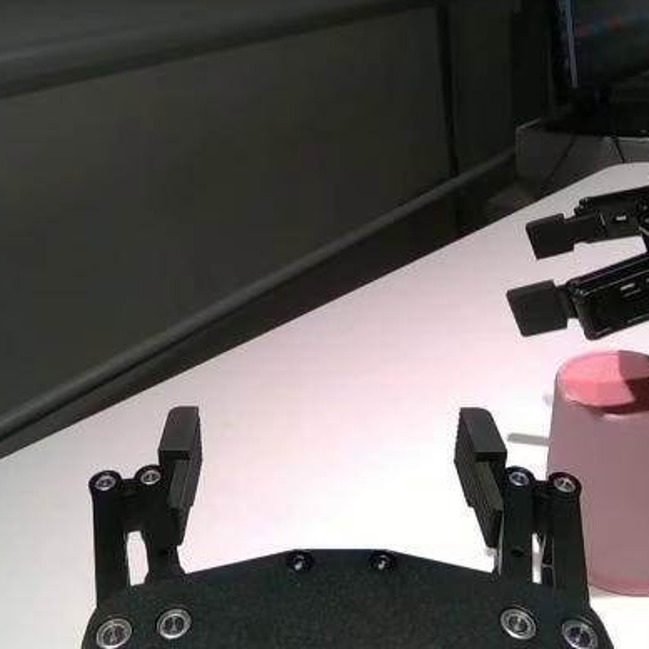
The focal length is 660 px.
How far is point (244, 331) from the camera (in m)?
1.138
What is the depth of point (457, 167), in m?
1.533
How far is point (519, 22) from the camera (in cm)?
130.0
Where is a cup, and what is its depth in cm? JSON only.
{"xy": [626, 472], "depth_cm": 25.3}
